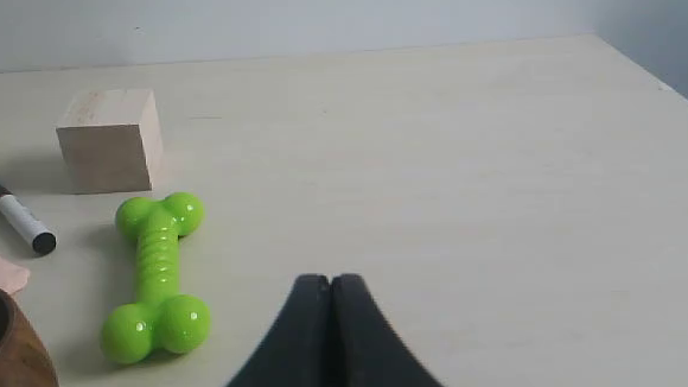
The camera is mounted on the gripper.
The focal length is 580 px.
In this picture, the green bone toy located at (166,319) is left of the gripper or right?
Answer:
left
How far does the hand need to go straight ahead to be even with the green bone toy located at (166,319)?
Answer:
roughly 0.160 meters
